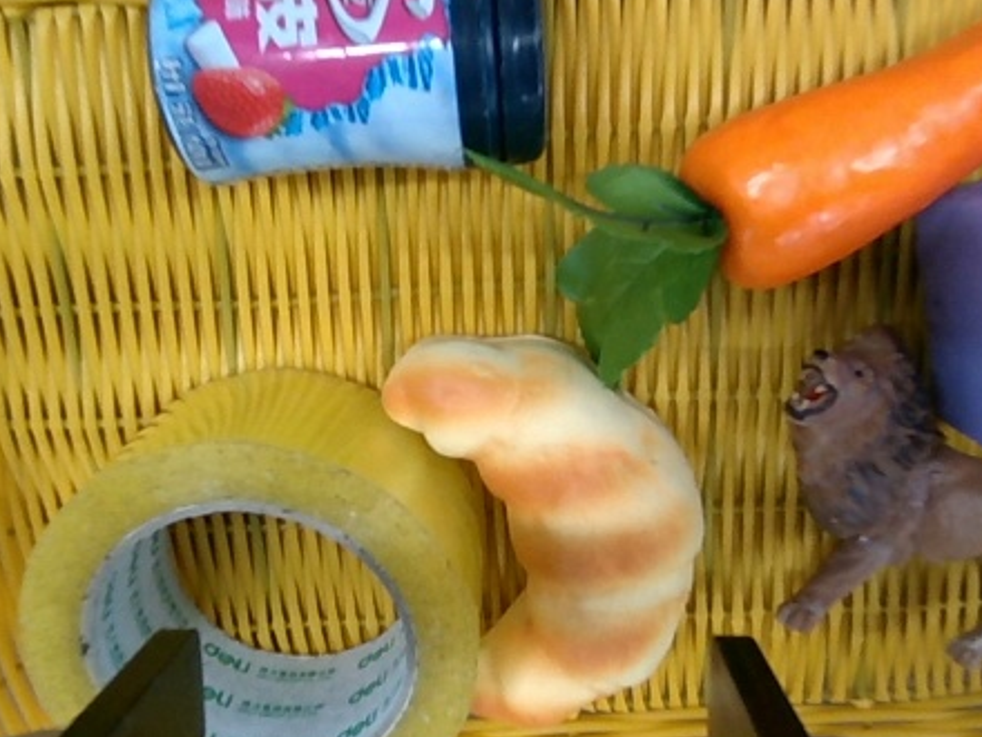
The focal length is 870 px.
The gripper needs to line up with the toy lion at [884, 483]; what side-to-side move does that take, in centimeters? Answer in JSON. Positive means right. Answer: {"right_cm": 10.2}
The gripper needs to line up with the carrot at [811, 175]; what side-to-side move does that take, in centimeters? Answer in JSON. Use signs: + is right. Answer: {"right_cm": 7.4}
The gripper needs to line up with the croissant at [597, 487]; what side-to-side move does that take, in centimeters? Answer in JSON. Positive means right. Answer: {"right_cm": 3.0}
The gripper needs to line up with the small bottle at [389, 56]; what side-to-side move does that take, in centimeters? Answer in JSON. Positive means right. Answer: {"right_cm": -1.5}
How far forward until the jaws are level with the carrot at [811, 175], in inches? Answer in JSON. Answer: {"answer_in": 1.4}
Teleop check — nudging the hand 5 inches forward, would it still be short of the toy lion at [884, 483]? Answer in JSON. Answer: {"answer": false}
